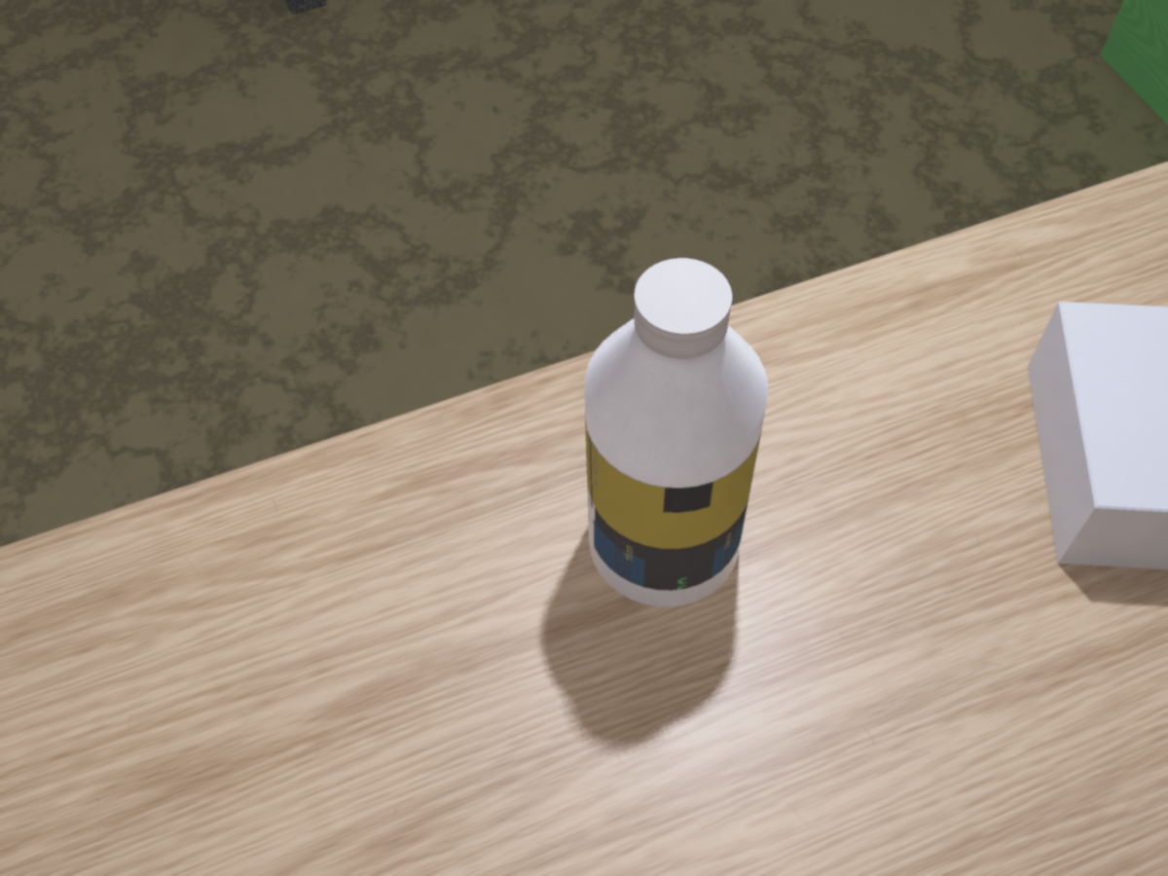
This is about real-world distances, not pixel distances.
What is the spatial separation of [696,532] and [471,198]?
1387mm

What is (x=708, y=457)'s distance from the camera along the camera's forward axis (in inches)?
15.62

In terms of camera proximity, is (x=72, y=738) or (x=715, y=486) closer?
(x=715, y=486)

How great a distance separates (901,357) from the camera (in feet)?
1.82

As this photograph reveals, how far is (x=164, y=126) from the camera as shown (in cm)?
185.0

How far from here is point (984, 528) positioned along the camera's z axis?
50.5cm

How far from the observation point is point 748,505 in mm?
513

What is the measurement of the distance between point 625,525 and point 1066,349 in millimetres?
204

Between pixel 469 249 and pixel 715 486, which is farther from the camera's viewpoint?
pixel 469 249

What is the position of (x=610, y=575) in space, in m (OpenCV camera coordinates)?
(0.011, 0.055, 0.486)

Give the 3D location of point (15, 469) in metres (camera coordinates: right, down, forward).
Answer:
(-0.712, 0.040, 1.513)

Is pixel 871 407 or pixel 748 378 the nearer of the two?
pixel 748 378

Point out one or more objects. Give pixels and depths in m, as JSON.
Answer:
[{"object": "bottle", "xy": [672, 438], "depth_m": 0.393}]

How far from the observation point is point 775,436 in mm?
532

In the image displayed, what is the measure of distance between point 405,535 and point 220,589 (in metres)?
0.08

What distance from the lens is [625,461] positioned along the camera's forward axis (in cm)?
40.6

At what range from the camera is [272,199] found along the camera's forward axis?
1.76 metres

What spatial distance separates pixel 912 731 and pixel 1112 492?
11.8 cm
